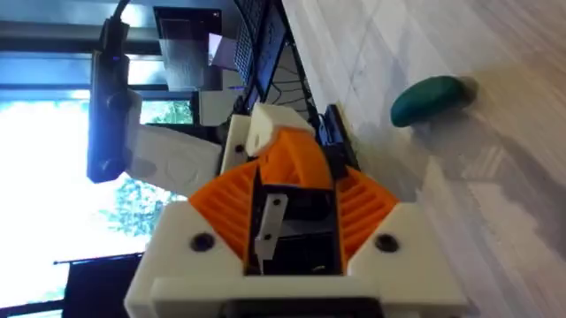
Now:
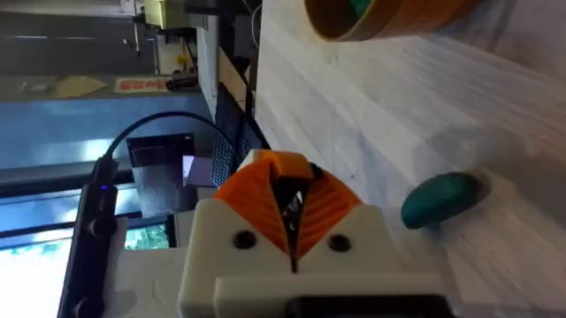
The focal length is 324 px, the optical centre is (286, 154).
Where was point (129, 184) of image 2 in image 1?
[156, 56]
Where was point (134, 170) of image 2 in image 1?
[161, 42]
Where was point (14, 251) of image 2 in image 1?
[56, 103]
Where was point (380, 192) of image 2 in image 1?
[381, 90]
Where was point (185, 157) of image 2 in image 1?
[211, 35]
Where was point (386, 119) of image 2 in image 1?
[403, 14]
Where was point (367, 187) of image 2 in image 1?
[371, 84]
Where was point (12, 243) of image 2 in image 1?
[51, 96]
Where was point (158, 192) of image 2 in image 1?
[184, 68]
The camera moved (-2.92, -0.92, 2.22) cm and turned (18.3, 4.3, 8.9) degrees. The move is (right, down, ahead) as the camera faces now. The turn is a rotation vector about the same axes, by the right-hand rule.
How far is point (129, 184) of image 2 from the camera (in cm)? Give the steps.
In image 1: (156, 56)
Lens distortion: small
Corrected for the turn = (156, 56) rotated by (-18.3, -4.3, -8.9) degrees = (126, 183)
Disparity in x = 126 − 129 = -3 px, too small to triangulate
Estimated depth ≈ 271.0 cm
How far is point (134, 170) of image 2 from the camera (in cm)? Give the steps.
In image 1: (161, 42)
Lens distortion: small
Corrected for the turn = (161, 42) rotated by (-18.3, -4.3, -8.9) degrees = (131, 169)
Disparity in x = 131 − 134 = -3 px, too small to triangulate
Estimated depth ≈ 186.6 cm
